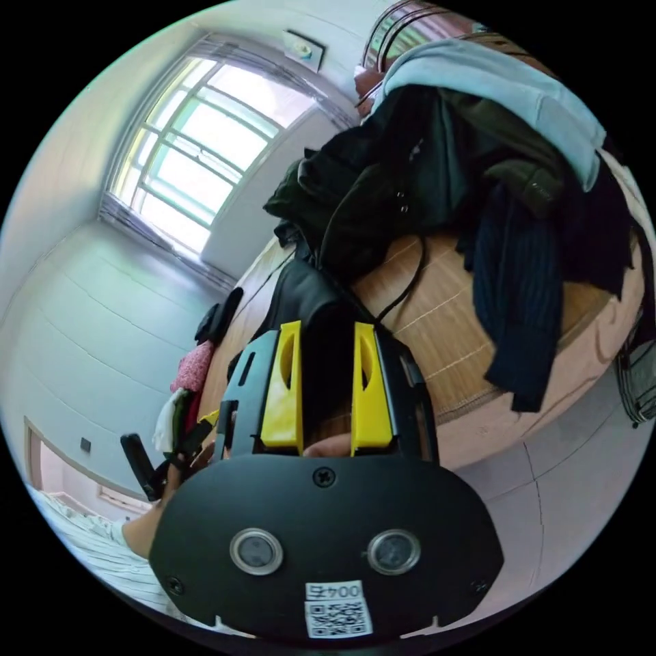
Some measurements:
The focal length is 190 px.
What depth would a depth sensor at the camera report for the spot at x=343, y=421? Answer in m.
0.246
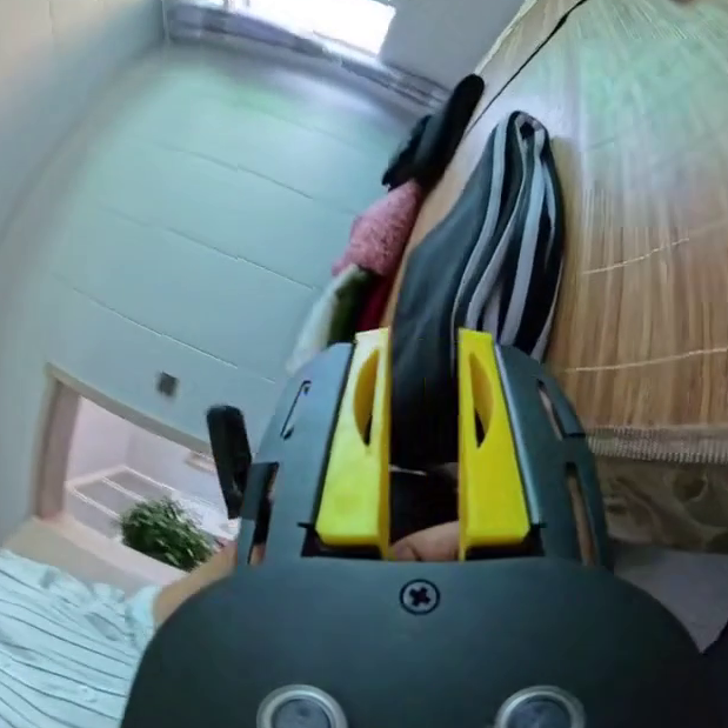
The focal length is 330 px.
What depth would a depth sensor at the camera report for the spot at x=352, y=267? Answer in m.
1.220
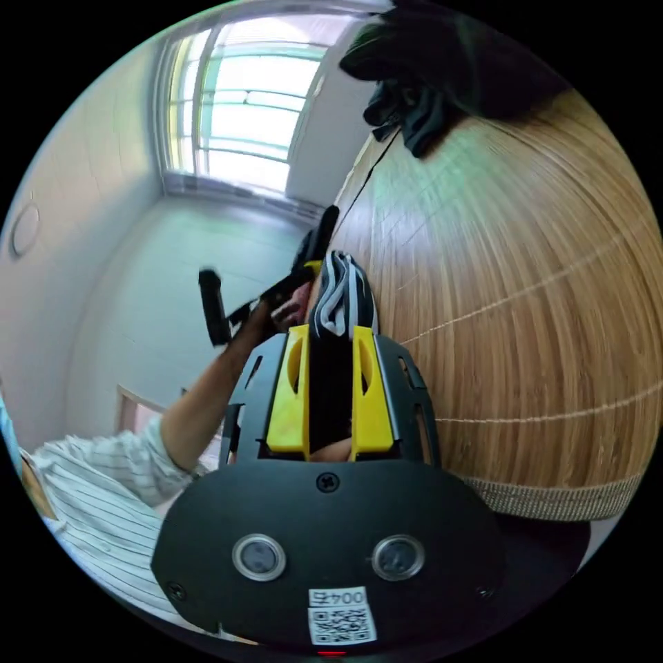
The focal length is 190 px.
What depth would a depth sensor at the camera report for the spot at x=173, y=389? Answer in m.
1.790
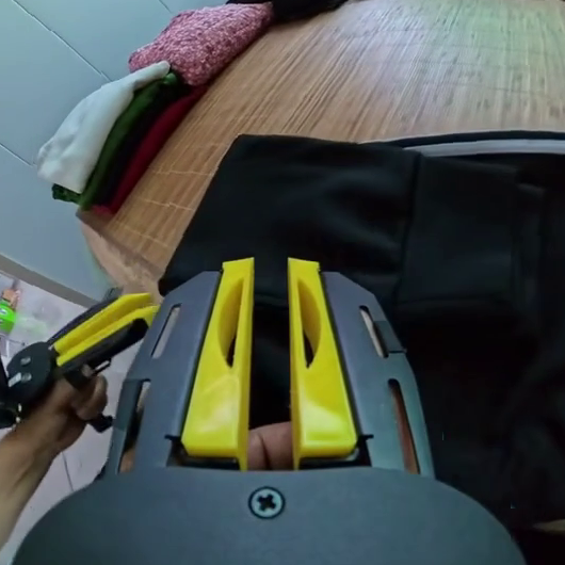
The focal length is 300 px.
What depth would a depth sensor at the camera report for the spot at x=59, y=139? Answer in m.
0.709
